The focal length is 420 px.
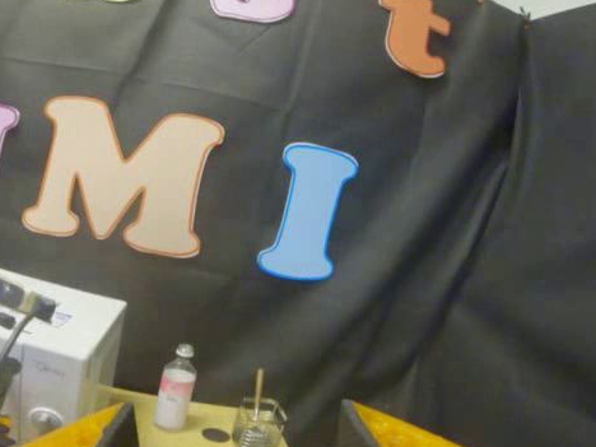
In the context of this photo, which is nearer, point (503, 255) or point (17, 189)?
point (17, 189)

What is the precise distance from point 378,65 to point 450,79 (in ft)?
0.647

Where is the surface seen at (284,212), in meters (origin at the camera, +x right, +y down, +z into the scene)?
(-0.026, -0.026, 0.825)

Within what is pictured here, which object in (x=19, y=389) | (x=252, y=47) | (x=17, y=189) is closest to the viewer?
(x=19, y=389)

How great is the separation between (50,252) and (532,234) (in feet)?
3.317

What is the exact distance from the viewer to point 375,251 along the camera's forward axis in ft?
2.840

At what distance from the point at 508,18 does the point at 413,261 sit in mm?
861

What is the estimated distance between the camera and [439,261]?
2.986 feet

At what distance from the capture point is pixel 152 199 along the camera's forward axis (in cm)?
75.5

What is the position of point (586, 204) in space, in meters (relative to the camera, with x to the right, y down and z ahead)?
(0.591, -0.050, 0.675)

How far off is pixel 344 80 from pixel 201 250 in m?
0.515

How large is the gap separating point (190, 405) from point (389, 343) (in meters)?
0.482

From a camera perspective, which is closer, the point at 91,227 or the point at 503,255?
the point at 91,227

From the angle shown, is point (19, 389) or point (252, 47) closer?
point (19, 389)

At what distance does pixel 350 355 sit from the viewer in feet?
2.877

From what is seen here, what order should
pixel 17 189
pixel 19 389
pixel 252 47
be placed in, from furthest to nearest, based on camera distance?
pixel 252 47
pixel 17 189
pixel 19 389

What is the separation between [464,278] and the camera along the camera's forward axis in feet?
2.995

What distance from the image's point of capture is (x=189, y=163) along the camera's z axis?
0.773m

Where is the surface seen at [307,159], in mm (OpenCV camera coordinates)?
(22, -149, 832)

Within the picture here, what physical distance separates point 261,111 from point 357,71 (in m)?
0.247

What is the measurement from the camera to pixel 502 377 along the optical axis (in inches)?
27.72

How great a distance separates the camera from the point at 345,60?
84.8 centimetres

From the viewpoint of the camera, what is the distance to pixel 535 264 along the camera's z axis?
74.7cm
